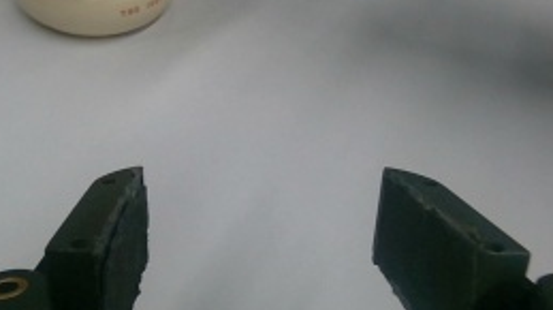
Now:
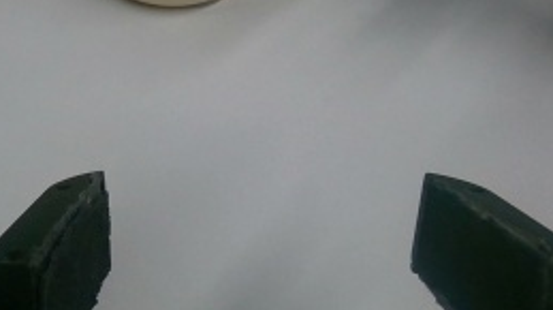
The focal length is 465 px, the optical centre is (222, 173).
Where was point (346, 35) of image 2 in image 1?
[274, 53]
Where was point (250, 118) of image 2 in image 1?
[183, 143]
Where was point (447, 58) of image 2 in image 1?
[369, 70]
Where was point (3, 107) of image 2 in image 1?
out of view
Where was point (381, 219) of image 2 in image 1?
[313, 232]
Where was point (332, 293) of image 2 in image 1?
out of view
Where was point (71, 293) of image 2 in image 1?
on the gripper
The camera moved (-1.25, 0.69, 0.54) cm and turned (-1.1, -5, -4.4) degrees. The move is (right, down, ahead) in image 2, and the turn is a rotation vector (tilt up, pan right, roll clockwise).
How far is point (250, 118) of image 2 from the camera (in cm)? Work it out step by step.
Match in image 1: (183, 143)
Lens distortion: small
With the camera's turn undone = (183, 143) rotated by (1.1, 5, 4.4) degrees = (226, 133)
Parallax in x = 226 - 250 = -24 px
Pixels from centre = 226 - 222 = 4 px
Depth = (focal length * move right - pixels from centre * move ahead) / parallax = (465 * (-1.25) - 4 * 0.54) / (-24) = (-581.25 - 2.16) / (-24) = -583.41 / (-24) = 24.3 cm
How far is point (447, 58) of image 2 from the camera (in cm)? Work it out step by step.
Match in image 1: (369, 70)
Lens distortion: small
With the camera's turn undone = (369, 70) rotated by (1.1, 5, 4.4) degrees = (424, 71)
Parallax in x = 424 - 447 = -23 px
Pixels from centre = 424 - 222 = 202 px
Depth = (focal length * move right - pixels from centre * move ahead) / parallax = (465 * (-1.25) - 202 * 0.54) / (-23) = (-581.25 - 109.08) / (-23) = -690.33 / (-23) = 30.0 cm
